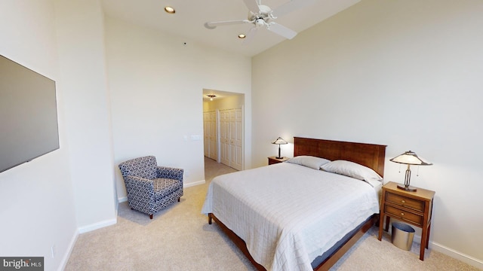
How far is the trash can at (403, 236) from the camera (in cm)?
211.3
